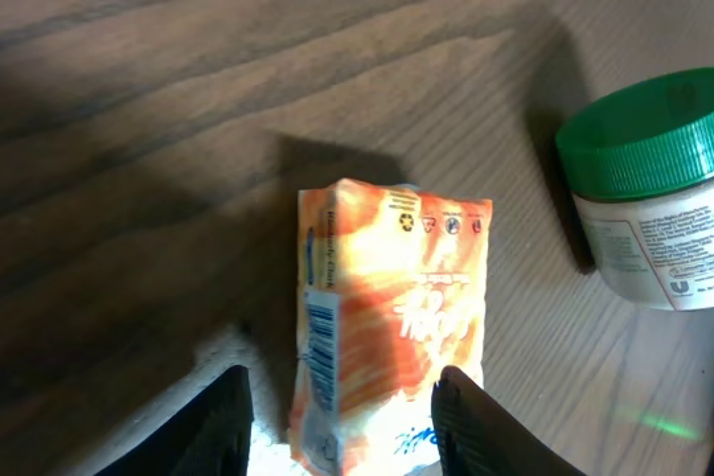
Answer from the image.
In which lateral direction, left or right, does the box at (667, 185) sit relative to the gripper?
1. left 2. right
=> 2
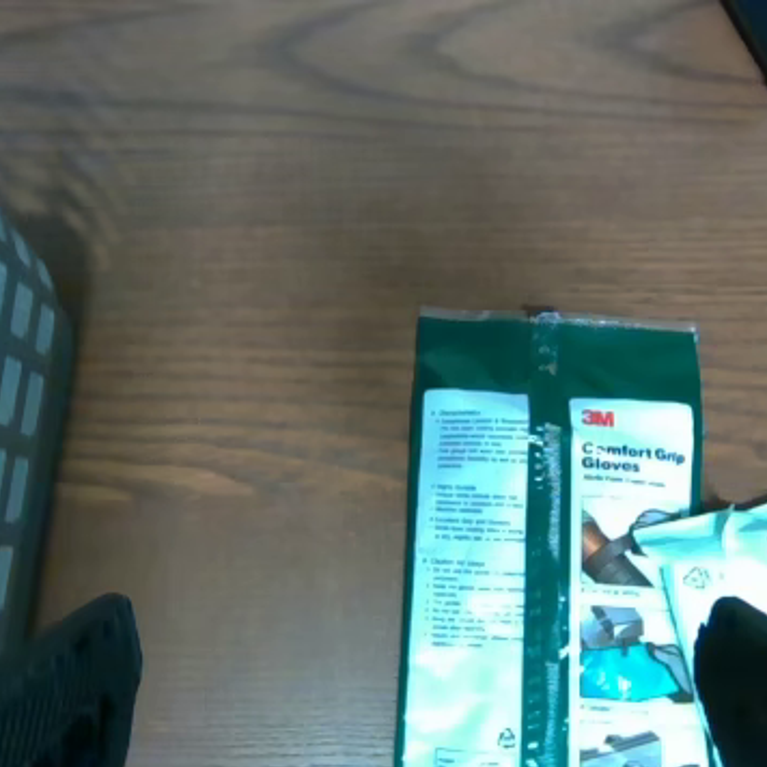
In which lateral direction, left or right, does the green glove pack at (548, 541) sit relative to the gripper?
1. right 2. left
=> 1
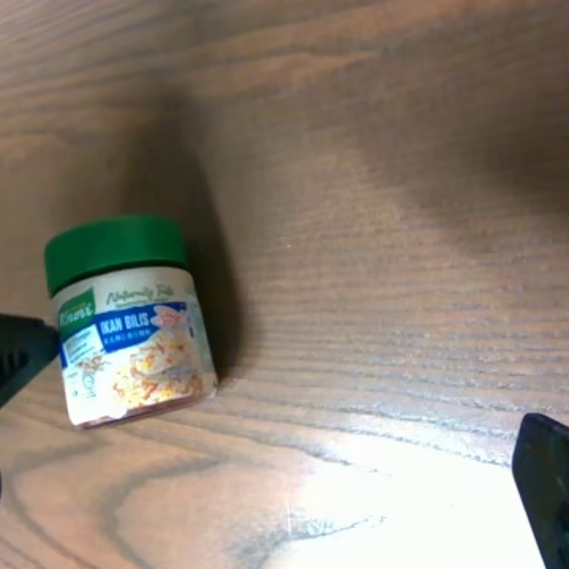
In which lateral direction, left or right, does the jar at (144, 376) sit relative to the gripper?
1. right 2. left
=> 2
